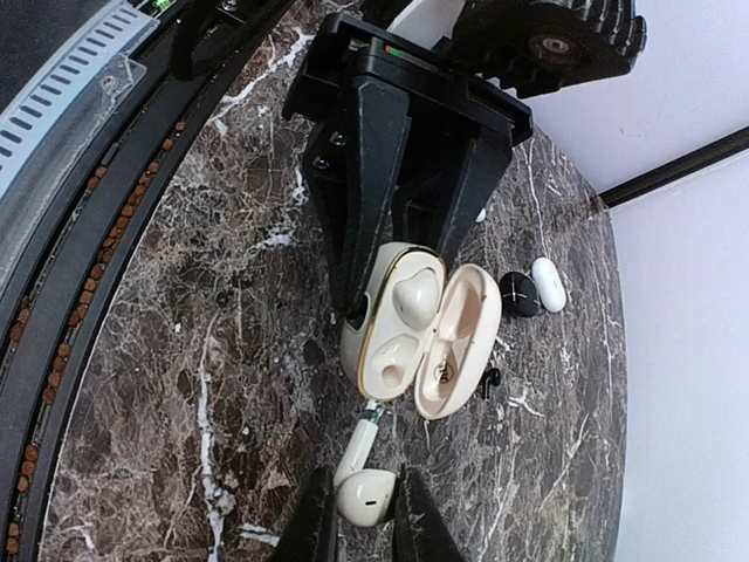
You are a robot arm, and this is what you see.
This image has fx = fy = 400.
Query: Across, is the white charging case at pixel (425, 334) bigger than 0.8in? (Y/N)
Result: Y
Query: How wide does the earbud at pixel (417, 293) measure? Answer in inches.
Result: 0.5
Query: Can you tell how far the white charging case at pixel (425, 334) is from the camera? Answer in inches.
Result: 5.2
